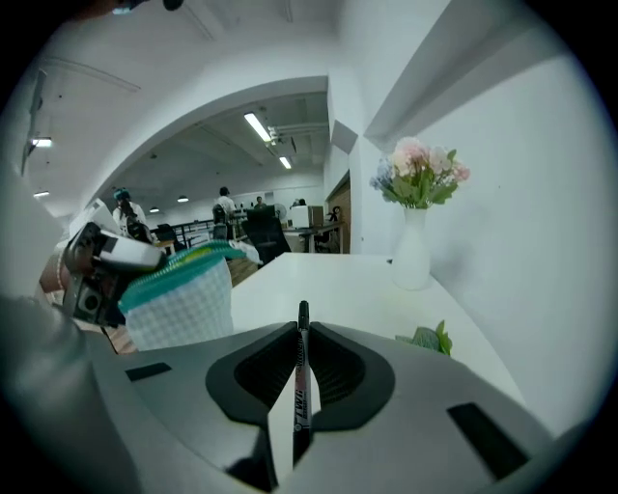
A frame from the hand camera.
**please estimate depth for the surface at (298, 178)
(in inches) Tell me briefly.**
The depth of the surface at (298, 178) is 179.7in.

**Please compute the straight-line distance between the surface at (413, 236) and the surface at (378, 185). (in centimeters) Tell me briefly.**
The real-world distance between the surface at (413, 236) and the surface at (378, 185) is approximately 15.1cm.

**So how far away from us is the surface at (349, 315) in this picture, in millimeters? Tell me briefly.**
The range from the camera to the surface at (349, 315) is 272mm.

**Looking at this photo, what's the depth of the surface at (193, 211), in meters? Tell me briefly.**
Along the camera's viewing axis, the surface at (193, 211) is 4.203m out.

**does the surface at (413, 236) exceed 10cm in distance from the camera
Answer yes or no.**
Yes.

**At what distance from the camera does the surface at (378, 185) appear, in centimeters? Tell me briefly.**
Seen from the camera, the surface at (378, 185) lies at a depth of 31.1cm.

